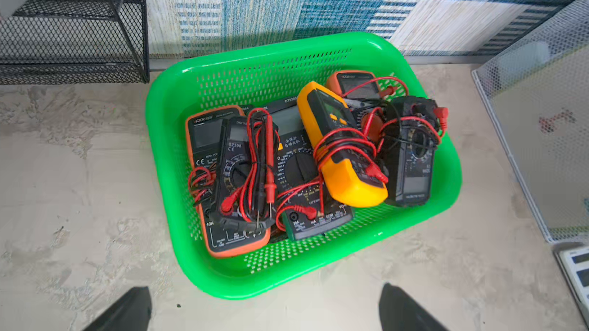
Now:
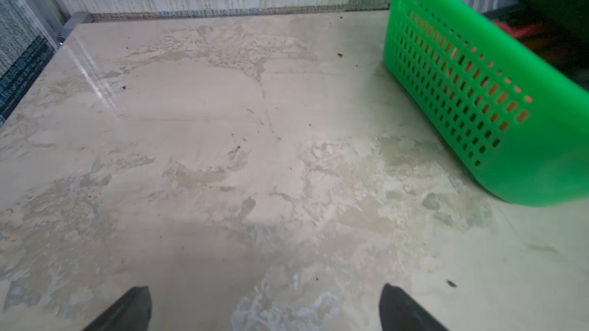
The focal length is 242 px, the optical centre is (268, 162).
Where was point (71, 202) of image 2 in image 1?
out of view
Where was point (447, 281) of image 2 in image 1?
[177, 305]
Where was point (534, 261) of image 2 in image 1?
hidden
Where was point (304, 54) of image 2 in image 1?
[128, 126]
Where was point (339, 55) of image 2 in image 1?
hidden
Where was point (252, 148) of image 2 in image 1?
[72, 227]
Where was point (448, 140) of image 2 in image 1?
hidden
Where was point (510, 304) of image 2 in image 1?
[205, 312]
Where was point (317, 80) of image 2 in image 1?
[134, 157]
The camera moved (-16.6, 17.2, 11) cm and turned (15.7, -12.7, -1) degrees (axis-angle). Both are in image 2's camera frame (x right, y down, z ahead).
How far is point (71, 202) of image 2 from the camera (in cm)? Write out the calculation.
In image 1: out of view, so can't triangulate
Depth ≈ 18.4 cm
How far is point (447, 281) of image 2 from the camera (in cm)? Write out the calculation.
In image 1: (177, 305)
Lens distortion: small, but non-square pixels can throw off triangulation
Depth ≈ 15.2 cm
